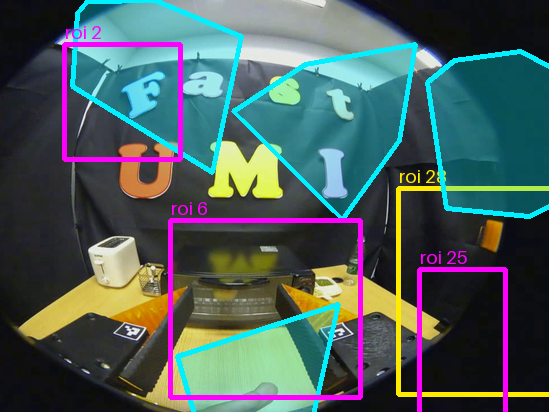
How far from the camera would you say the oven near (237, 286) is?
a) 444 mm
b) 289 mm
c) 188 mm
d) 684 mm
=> b
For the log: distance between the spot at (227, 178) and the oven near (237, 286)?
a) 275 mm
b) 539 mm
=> b
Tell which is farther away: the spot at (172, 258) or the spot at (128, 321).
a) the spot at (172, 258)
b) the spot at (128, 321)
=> a
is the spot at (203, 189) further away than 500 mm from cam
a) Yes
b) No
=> a
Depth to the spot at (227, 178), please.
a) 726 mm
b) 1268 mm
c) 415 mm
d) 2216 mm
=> a
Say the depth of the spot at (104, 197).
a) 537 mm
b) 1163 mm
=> a
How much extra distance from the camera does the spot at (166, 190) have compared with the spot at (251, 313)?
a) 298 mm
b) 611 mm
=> a
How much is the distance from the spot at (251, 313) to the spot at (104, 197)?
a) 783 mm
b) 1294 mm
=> a
